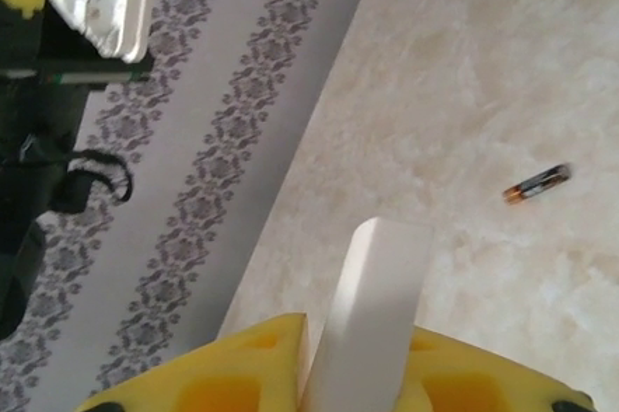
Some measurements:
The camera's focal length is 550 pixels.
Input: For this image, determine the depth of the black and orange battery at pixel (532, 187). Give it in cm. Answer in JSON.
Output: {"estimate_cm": 33.9}
